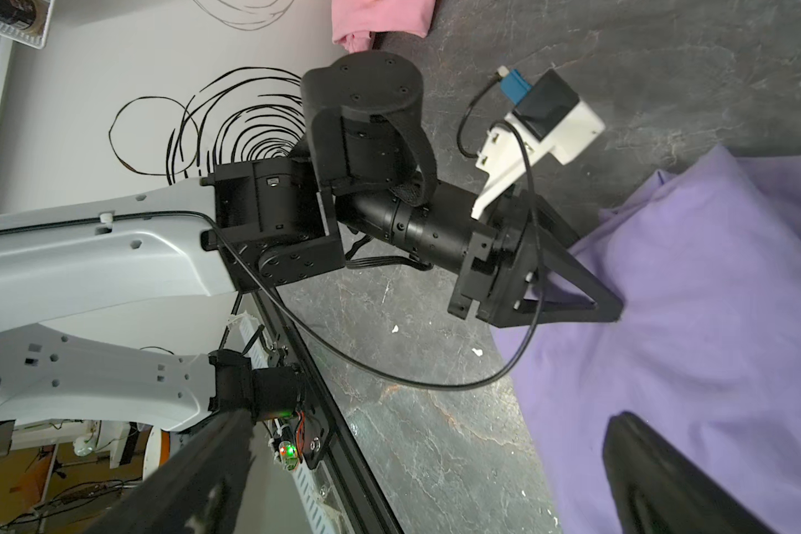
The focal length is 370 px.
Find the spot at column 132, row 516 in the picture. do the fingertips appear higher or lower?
higher
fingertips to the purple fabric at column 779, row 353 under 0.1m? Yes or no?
no
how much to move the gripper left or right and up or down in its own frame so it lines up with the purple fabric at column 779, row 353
right by 0.175m, then down by 0.051m
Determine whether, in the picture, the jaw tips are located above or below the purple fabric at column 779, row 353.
below
